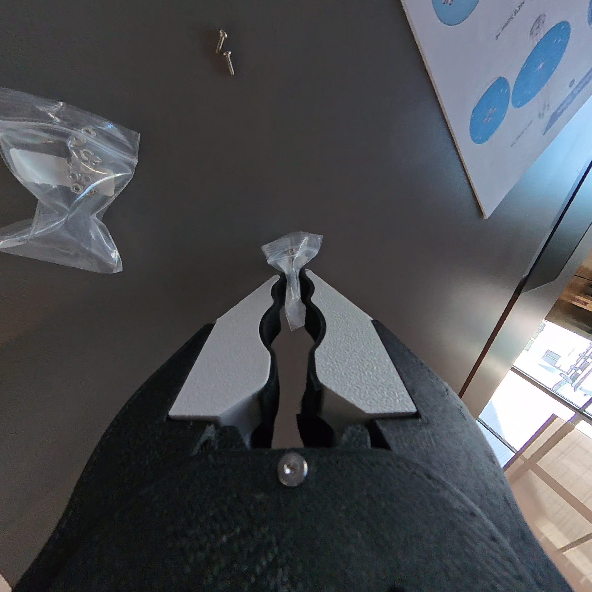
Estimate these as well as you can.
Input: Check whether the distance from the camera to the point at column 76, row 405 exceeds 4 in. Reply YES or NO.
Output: YES
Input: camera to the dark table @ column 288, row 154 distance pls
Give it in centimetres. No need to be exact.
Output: 13 cm
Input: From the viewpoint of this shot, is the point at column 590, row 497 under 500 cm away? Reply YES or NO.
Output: YES
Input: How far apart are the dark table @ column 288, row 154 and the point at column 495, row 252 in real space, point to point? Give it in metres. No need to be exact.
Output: 0.26 m
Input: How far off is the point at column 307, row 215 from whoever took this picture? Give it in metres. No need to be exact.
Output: 0.15 m
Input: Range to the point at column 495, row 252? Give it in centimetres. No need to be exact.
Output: 26 cm
